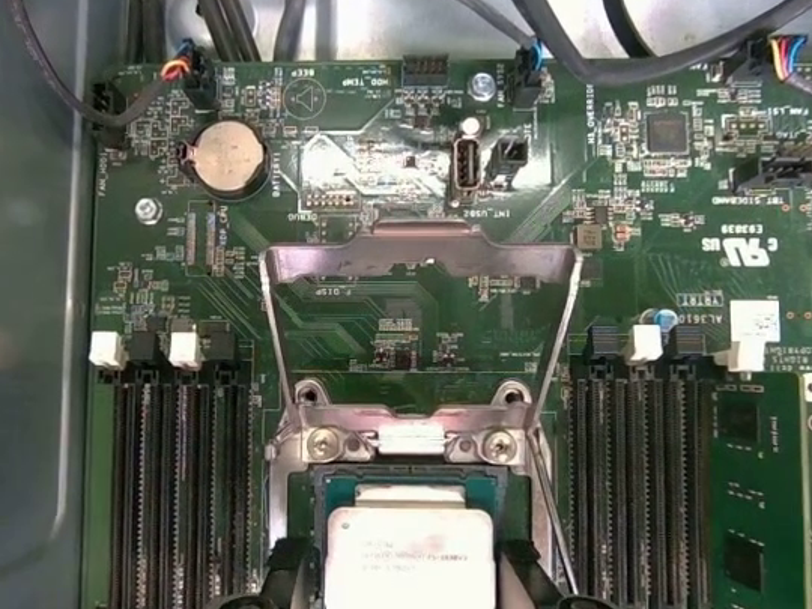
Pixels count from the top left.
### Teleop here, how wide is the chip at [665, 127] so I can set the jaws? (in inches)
0.4

